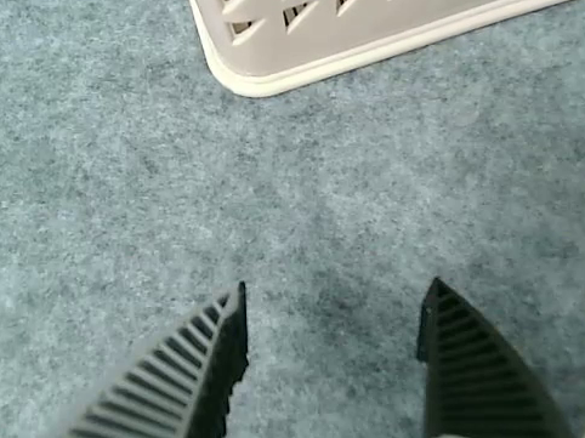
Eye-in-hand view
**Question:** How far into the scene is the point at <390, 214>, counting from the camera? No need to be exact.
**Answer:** 6 inches

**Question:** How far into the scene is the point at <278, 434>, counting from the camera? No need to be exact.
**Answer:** 6 inches

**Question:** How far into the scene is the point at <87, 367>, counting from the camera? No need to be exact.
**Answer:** 6 inches

